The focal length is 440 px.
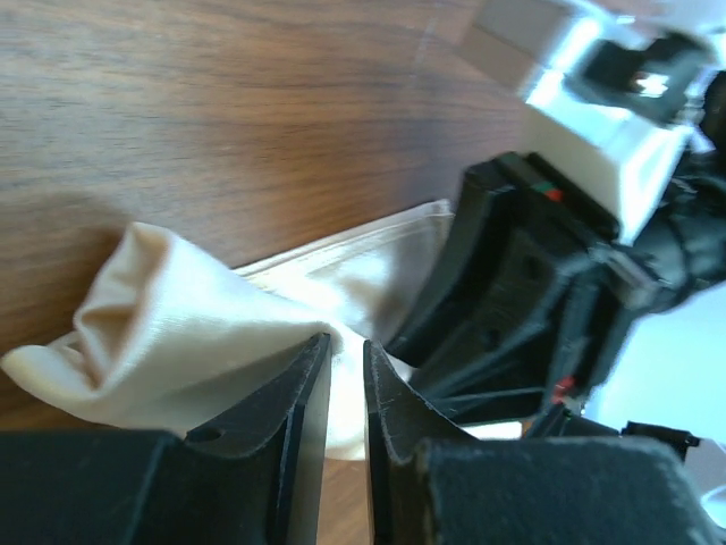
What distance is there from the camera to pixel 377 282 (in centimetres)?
21.0

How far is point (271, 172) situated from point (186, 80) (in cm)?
3.9

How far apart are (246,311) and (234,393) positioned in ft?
0.092

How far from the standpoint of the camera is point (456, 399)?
185 millimetres

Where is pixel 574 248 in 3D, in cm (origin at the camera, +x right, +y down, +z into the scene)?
(6.2, -0.9, 13.4)

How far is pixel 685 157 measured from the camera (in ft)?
0.594

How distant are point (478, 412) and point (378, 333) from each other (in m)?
0.058

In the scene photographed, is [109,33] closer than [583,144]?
Yes

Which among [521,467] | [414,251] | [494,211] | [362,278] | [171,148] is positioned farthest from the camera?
[414,251]

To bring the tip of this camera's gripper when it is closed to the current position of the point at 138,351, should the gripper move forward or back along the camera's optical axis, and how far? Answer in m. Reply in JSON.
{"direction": "back", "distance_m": 0.031}

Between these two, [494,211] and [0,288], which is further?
[494,211]

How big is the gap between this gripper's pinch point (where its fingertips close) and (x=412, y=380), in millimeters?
49

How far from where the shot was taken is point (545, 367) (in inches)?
6.80

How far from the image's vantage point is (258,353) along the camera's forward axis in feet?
0.464

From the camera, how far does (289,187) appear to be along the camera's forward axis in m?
0.162

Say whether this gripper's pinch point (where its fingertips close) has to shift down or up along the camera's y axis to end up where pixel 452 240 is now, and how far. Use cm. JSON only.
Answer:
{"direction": "up", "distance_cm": 3.9}

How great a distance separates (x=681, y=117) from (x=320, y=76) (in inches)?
4.53

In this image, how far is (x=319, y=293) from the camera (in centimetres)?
18.2

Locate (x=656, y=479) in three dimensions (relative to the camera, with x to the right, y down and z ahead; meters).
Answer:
(0.021, 0.015, 0.032)

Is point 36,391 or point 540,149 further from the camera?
point 540,149

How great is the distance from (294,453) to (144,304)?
67 mm

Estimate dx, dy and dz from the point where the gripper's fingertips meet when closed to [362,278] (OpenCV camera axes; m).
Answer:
(0.005, -0.023, 0.053)

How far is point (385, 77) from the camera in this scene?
0.618 feet

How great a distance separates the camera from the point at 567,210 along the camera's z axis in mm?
144

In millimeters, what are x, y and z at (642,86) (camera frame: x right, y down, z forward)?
(66, -46, 106)

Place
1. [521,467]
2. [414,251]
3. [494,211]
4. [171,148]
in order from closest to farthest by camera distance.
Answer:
[521,467] → [171,148] → [494,211] → [414,251]
